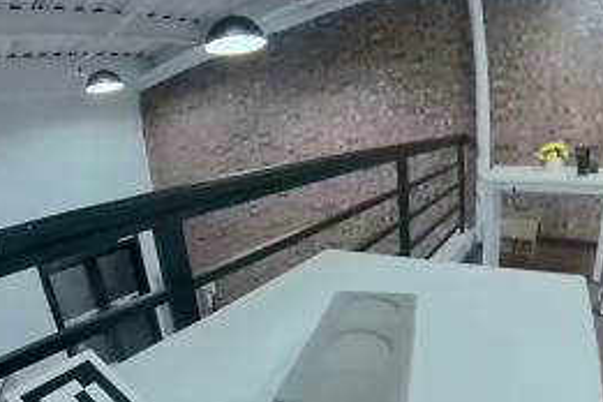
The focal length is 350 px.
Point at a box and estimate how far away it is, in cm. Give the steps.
Position in the image: (356, 352)
Edges: (303, 351), (409, 361)
Size in the image = √((409 − 303)² + (361 − 351)²) = 106 px
True size ≈ 10.8 cm
Distance = focal length × true size ÷ size in the image = 350 × 10.8 ÷ 106 = 35.7 cm
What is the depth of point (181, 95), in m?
4.68
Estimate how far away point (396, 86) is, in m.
2.86
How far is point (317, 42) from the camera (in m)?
3.21
